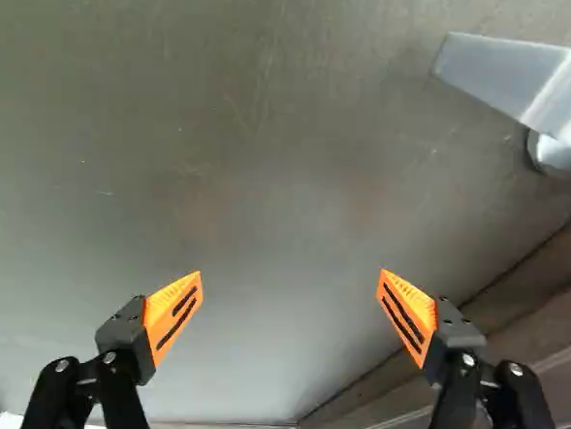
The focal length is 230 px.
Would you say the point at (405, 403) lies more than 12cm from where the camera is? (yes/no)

Yes.

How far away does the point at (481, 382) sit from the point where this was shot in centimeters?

9.5cm.

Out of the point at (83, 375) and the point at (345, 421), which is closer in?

The point at (83, 375).

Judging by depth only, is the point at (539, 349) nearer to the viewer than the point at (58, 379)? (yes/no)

No.

